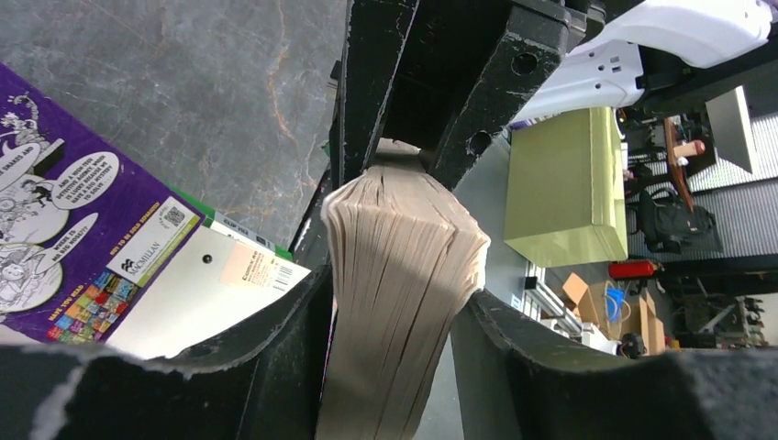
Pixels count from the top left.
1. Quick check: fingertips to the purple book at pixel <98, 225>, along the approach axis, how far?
9.6 centimetres.
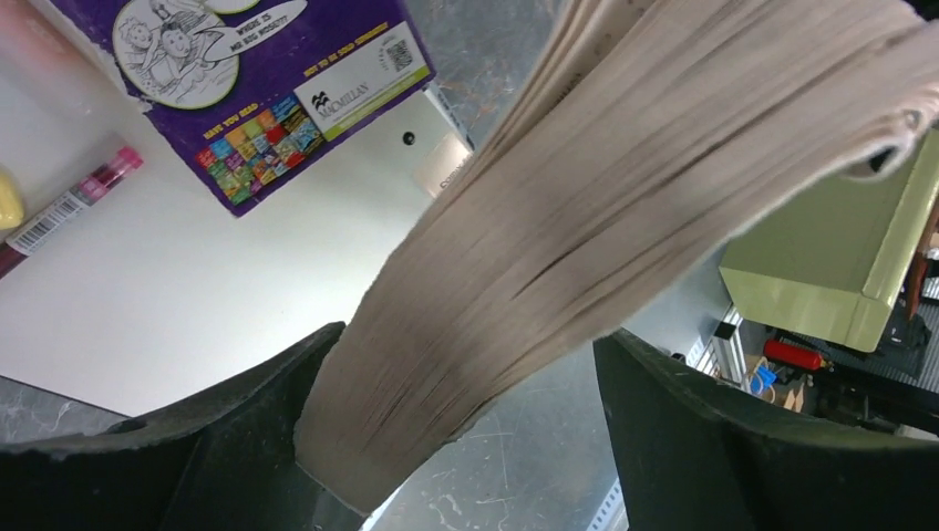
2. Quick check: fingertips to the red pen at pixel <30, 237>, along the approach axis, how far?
5.3 centimetres.
